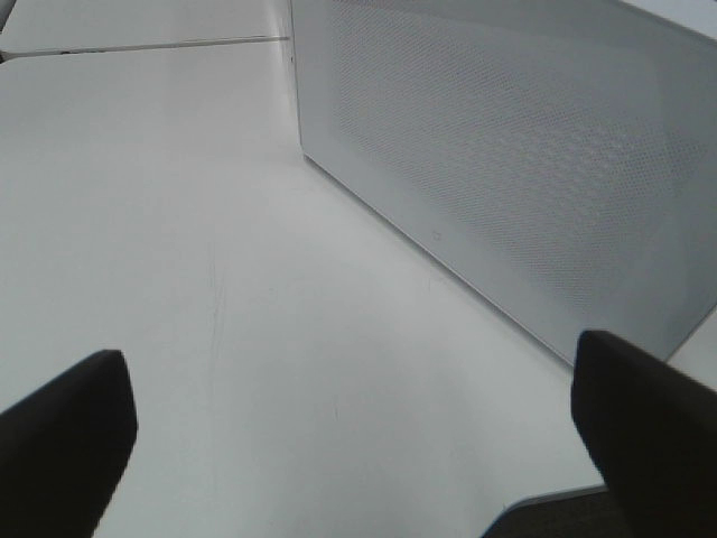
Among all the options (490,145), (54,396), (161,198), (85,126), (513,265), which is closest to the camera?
(54,396)

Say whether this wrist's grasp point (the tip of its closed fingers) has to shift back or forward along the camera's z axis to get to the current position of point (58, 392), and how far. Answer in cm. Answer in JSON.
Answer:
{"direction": "back", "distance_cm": 2.4}

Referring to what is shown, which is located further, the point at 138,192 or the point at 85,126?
the point at 85,126

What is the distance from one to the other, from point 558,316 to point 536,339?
0.046 metres

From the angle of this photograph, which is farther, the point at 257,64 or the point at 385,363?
the point at 257,64

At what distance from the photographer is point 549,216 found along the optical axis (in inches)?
13.23

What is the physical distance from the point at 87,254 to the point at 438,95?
1.046 feet

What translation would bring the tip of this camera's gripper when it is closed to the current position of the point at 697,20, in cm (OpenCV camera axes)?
(14.2, -12.5, 11.2)

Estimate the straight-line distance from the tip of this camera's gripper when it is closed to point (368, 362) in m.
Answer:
0.288

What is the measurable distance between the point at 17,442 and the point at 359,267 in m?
0.382

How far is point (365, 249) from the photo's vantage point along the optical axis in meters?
0.474

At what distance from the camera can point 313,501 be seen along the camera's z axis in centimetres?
34.2

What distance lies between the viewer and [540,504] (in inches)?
13.46

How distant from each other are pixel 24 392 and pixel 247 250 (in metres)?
0.189

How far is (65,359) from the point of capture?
1.333 ft

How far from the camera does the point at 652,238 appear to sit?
289mm

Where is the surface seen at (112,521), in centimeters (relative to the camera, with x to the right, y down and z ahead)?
(-14.6, 16.6, 33.5)

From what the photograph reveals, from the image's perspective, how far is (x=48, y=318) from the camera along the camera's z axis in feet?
1.409

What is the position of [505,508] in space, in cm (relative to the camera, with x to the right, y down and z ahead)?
(9.1, 16.1, 34.0)

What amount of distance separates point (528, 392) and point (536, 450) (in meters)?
0.040

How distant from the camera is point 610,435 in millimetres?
108

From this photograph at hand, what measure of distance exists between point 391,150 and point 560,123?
0.156 meters

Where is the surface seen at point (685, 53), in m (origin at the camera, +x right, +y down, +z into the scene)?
(0.137, -0.080, 0.233)

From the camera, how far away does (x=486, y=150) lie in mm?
349

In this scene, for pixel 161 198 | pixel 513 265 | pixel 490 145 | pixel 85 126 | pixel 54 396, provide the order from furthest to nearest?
pixel 85 126 > pixel 161 198 > pixel 513 265 > pixel 490 145 > pixel 54 396

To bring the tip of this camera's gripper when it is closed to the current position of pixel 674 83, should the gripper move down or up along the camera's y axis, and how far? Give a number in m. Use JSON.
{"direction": "up", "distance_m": 0.101}
